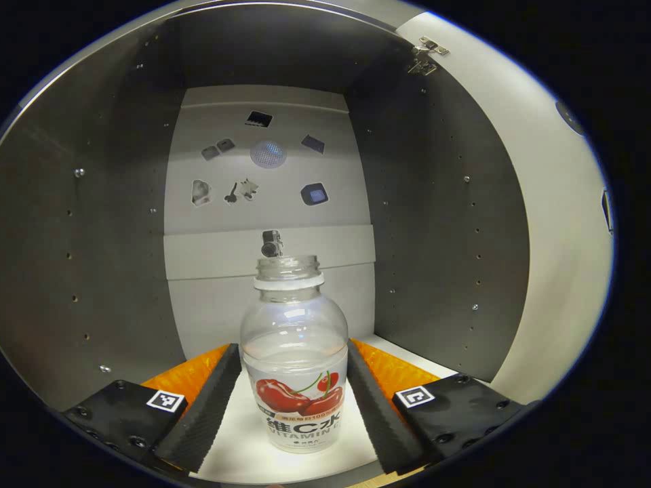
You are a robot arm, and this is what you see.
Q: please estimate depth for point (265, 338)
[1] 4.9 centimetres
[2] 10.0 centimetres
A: 2
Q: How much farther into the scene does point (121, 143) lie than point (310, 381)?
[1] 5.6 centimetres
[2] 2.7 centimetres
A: 2
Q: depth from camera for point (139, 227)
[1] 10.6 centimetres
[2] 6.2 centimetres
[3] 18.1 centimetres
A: 3
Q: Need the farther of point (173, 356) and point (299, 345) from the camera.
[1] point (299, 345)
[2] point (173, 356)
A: 2
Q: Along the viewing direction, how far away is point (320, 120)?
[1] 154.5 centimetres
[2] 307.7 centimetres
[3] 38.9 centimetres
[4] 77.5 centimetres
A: 3
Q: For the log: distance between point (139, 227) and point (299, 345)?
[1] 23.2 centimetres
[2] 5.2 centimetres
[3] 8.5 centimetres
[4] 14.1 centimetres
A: 1
